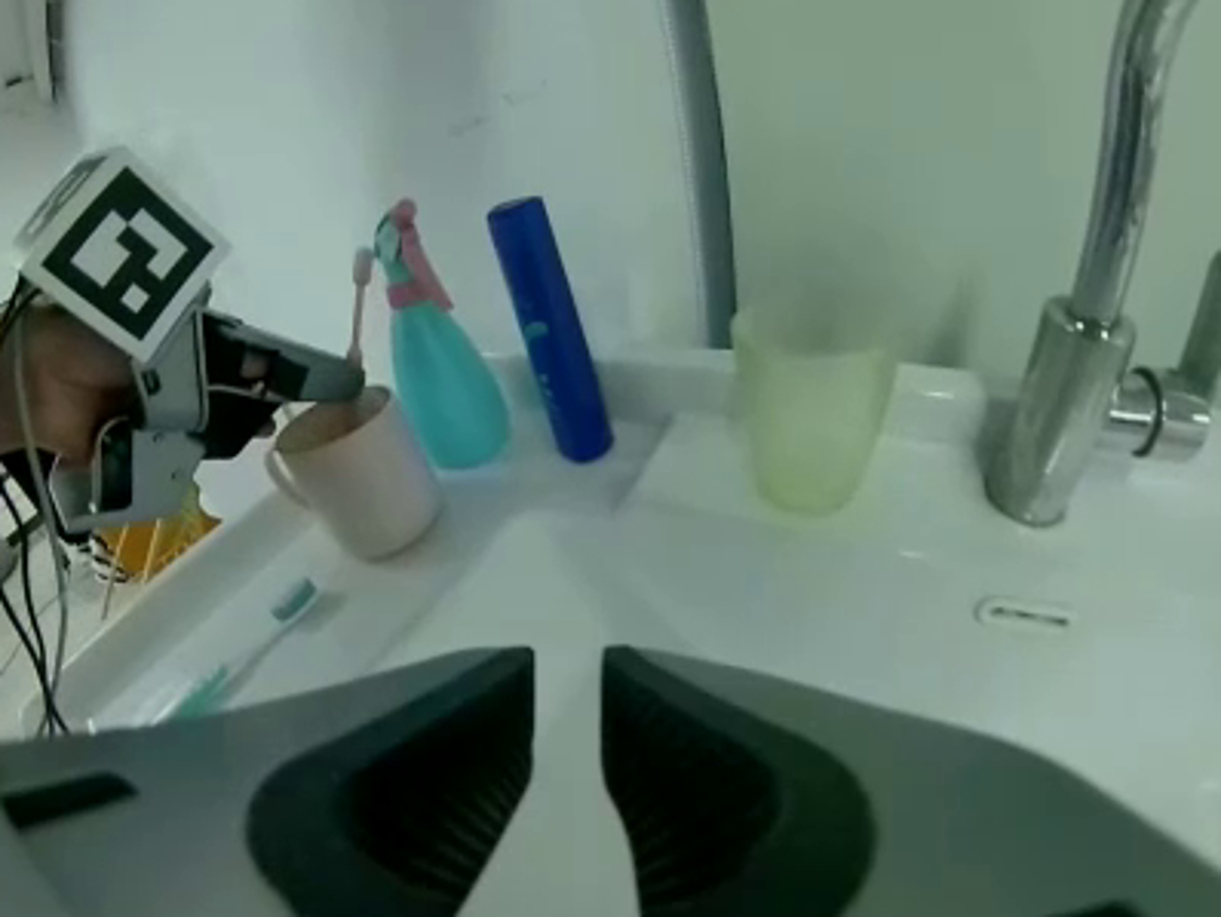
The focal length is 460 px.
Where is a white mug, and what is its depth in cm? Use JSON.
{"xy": [348, 464], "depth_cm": 25.4}
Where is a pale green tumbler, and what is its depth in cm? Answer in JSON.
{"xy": [811, 394], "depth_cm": 18.2}
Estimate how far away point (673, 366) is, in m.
0.312
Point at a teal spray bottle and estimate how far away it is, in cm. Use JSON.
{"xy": [449, 394], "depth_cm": 34.0}
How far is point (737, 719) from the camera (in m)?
0.067
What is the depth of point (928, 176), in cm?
27.4
